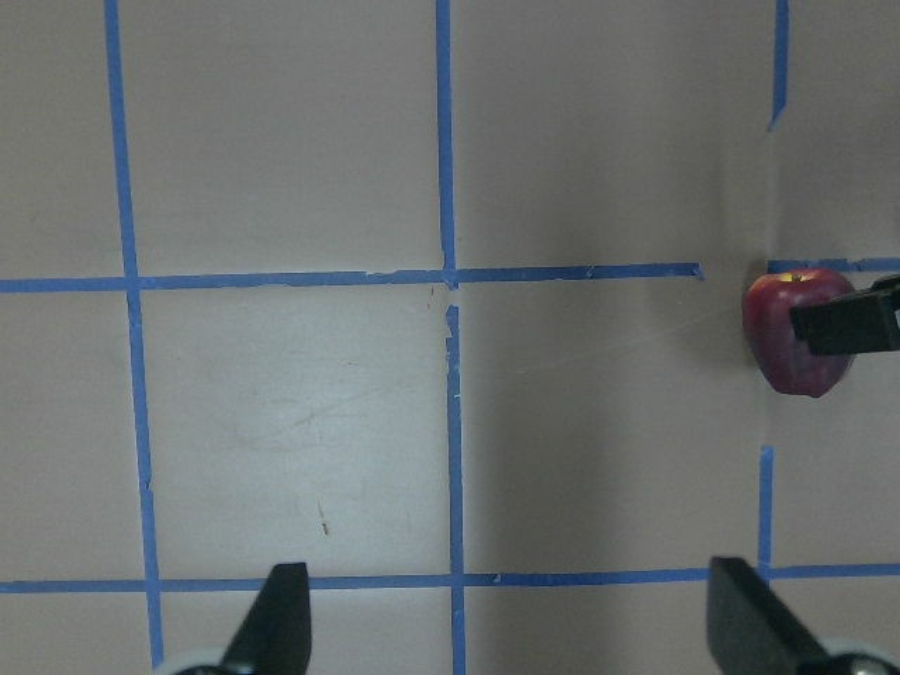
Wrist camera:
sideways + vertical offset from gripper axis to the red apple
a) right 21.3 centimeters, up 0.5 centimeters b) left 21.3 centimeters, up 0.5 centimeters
a
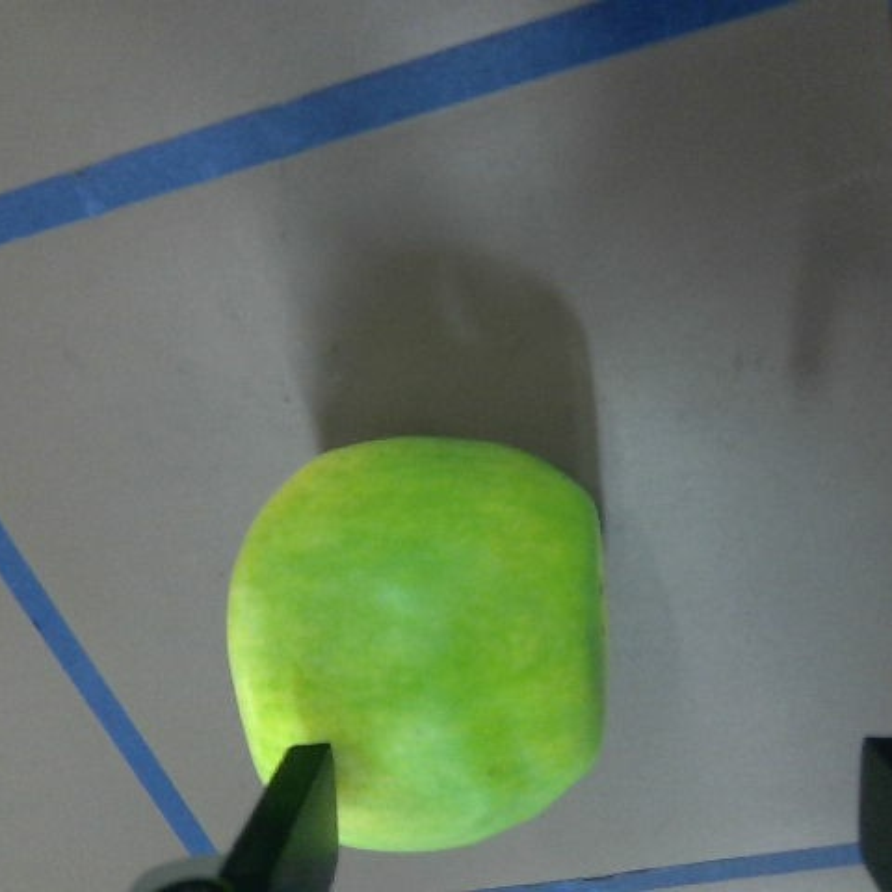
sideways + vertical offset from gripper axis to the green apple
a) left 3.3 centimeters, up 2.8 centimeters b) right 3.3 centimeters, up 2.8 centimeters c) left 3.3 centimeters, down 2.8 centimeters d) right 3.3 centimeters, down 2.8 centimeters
a
